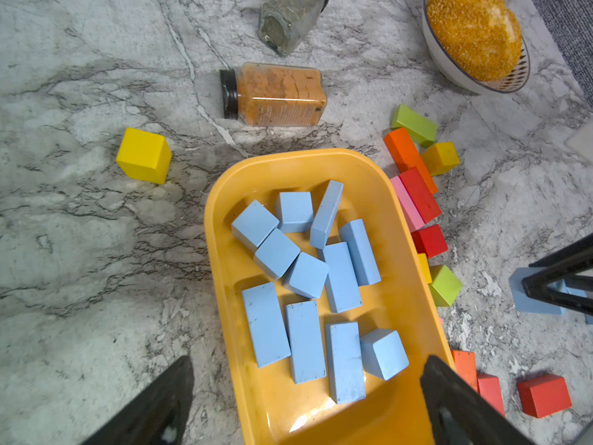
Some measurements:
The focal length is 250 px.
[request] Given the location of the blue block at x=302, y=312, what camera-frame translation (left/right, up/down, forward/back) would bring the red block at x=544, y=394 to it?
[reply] left: 269 mm, up: 104 mm and back: 57 mm
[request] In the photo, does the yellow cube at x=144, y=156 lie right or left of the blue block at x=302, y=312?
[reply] left
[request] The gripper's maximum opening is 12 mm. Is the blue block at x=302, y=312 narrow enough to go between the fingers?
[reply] no
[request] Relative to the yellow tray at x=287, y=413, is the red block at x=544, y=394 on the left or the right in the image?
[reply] right
